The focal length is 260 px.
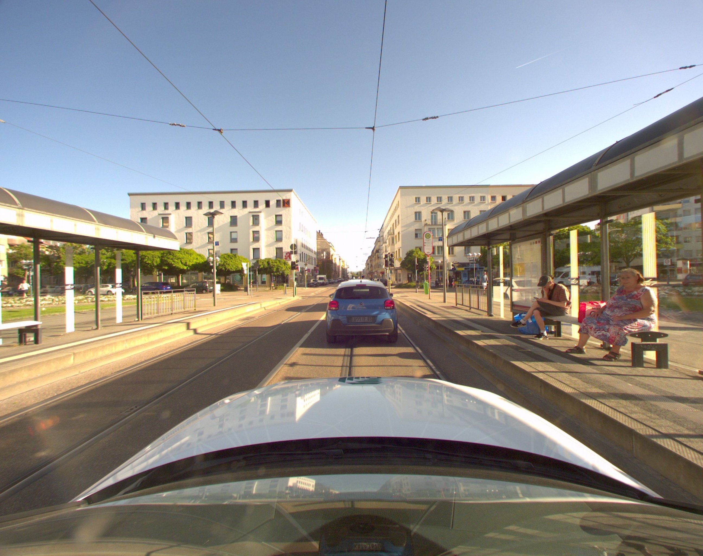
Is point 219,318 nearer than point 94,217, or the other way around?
point 94,217

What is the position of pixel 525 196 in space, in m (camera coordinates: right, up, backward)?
(2.88, 1.35, -4.48)

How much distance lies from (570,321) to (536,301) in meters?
0.70

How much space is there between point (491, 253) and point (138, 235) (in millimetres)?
10107

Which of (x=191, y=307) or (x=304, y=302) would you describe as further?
(x=304, y=302)

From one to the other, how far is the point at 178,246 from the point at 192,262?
115ft

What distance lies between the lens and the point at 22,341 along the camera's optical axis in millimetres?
5893

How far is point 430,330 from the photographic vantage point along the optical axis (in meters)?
6.91

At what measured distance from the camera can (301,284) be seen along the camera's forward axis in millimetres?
54925

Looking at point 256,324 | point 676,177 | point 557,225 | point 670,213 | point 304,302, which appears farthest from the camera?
point 670,213

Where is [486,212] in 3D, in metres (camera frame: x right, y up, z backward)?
(3.04, 1.48, -6.15)

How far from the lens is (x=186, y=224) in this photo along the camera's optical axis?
160 ft

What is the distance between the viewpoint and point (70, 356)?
180 inches

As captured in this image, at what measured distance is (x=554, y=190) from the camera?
380cm

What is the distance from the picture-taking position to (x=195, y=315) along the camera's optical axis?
9.33 metres

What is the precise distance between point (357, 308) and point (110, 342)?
507 cm

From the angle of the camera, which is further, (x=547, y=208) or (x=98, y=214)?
(x=98, y=214)

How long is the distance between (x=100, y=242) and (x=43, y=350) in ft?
11.4

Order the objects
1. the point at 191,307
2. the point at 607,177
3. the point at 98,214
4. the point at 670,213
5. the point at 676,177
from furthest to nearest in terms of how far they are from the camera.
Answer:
the point at 670,213 > the point at 191,307 > the point at 98,214 > the point at 676,177 > the point at 607,177

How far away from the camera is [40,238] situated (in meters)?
5.82

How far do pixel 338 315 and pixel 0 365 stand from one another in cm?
534

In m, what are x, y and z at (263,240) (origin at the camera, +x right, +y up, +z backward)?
(-17.08, 6.61, -48.43)

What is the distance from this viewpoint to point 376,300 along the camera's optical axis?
6.05 meters
